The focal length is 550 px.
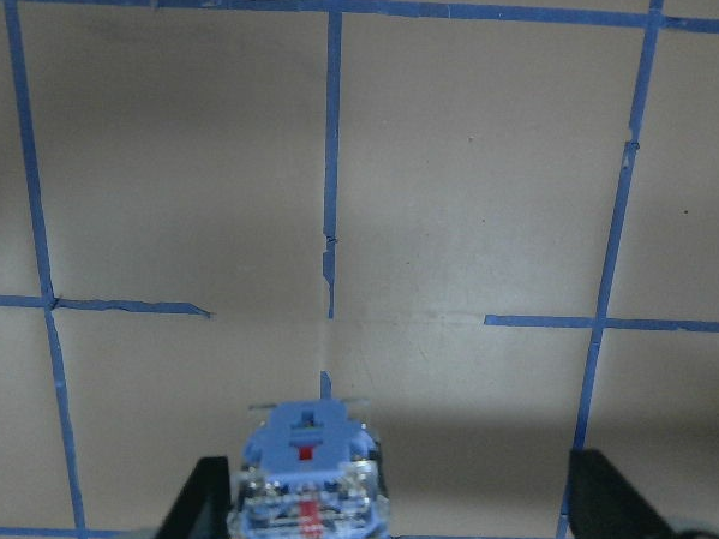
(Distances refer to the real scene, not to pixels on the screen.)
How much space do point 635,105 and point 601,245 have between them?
11.5 centimetres

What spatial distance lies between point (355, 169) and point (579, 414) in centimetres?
30.9

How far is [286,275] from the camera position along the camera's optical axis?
471mm

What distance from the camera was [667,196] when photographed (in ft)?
1.498

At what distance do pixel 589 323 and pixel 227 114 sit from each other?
0.355 metres

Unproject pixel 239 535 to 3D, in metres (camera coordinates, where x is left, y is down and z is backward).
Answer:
(0.030, 0.068, -0.141)

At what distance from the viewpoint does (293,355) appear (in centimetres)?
49.5

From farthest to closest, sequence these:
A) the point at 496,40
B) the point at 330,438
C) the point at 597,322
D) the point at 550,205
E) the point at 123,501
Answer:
the point at 123,501 → the point at 597,322 → the point at 550,205 → the point at 496,40 → the point at 330,438

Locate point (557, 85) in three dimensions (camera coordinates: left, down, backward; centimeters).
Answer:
(-15.4, -14.3, -42.8)

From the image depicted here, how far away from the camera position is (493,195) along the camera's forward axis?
45.4cm

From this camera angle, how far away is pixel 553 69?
42.4 cm

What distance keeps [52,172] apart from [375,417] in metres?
0.346

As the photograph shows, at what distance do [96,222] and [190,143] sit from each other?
104 millimetres

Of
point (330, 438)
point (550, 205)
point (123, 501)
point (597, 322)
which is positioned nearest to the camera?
point (330, 438)

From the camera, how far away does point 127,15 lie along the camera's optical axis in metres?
0.406

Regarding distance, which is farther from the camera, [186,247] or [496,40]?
[186,247]

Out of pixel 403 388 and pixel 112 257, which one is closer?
pixel 112 257

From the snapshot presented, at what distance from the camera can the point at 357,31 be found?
41.3cm

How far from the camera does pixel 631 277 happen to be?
479 mm

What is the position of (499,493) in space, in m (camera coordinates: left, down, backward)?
(-0.137, 0.219, -0.545)

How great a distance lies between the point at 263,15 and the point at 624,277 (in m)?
0.365

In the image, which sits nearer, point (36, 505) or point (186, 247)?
point (186, 247)

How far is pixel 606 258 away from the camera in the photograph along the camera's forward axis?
472 mm
